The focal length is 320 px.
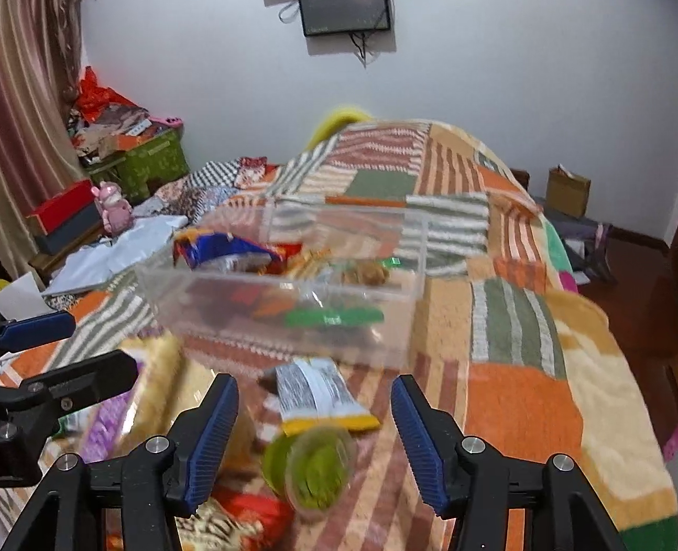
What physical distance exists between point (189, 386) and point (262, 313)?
0.331ft

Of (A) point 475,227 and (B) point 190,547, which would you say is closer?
(B) point 190,547

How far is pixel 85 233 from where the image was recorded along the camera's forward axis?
0.945 meters

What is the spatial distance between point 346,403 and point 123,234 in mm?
991

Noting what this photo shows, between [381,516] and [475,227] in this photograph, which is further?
[475,227]

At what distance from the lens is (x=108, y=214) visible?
930 mm

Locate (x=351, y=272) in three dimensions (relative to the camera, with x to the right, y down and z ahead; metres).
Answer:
(0.011, -0.002, 0.290)

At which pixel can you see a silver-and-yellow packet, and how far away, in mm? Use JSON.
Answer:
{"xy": [322, 393], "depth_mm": 199}

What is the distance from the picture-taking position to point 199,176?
107.0cm

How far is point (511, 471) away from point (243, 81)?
181.0 cm

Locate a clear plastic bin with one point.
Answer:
(291, 323)

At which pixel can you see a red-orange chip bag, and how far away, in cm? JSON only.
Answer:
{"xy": [222, 543], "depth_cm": 10.1}

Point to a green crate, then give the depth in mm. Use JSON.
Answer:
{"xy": [154, 165], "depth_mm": 1453}

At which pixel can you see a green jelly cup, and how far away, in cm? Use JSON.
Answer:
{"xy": [317, 472], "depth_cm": 14.6}

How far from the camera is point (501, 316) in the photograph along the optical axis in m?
0.280

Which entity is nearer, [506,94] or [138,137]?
[506,94]

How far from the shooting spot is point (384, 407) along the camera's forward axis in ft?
0.706

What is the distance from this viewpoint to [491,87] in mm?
1216

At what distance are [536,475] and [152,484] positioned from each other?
97mm

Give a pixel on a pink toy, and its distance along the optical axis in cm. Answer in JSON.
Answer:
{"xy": [112, 207], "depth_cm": 93.3}

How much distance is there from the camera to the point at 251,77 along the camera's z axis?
4.629 feet

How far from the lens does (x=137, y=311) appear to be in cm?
33.6

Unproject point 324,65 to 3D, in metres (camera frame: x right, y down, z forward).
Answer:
(-0.050, -1.016, 1.328)
